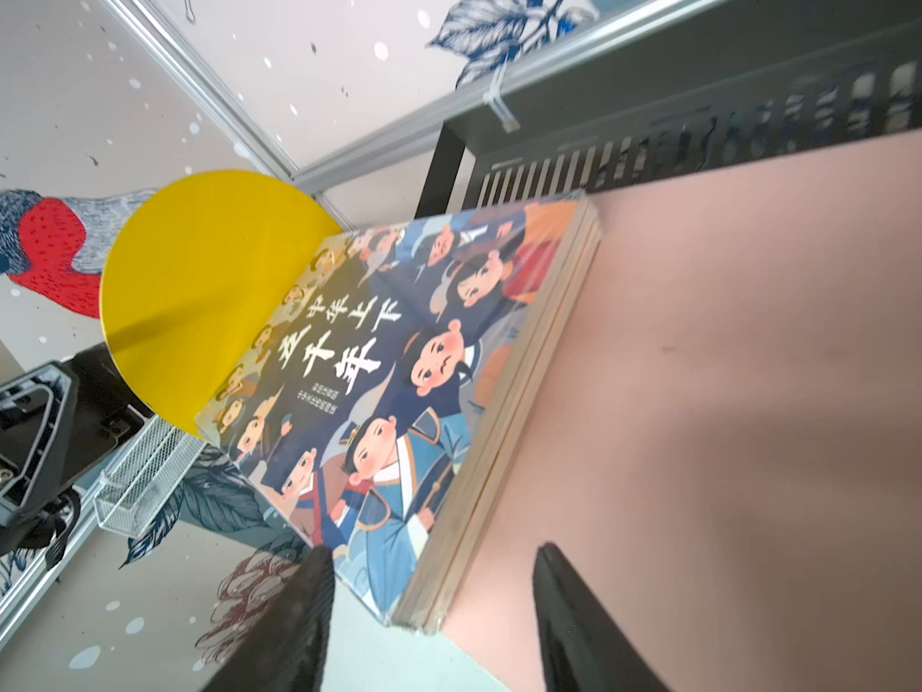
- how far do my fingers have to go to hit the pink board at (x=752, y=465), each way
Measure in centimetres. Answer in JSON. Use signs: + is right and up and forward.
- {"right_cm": 9.2, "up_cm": 0.8, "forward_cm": 2.1}
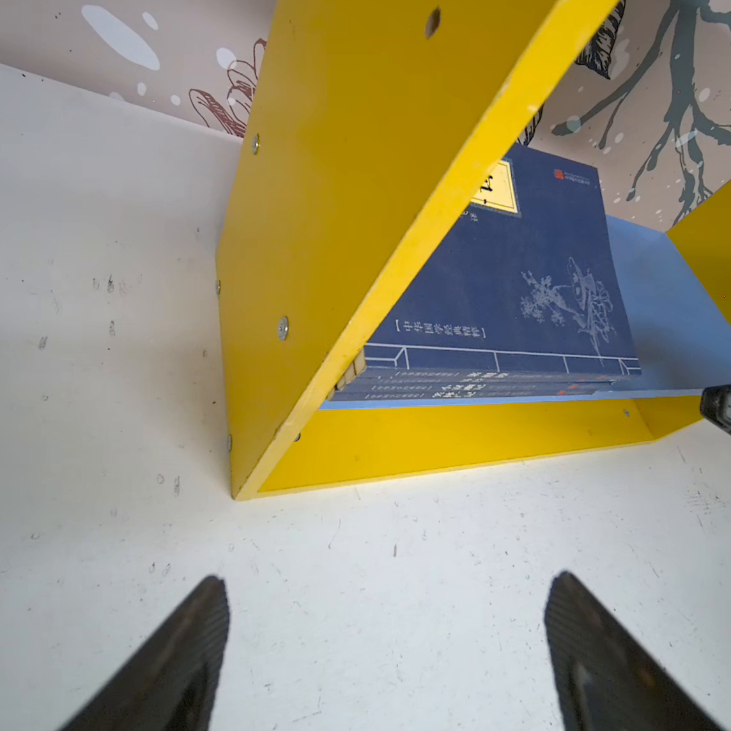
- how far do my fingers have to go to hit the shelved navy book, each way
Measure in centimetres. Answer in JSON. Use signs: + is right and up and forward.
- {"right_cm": 6.0, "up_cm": 0.5, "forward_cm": 13.0}
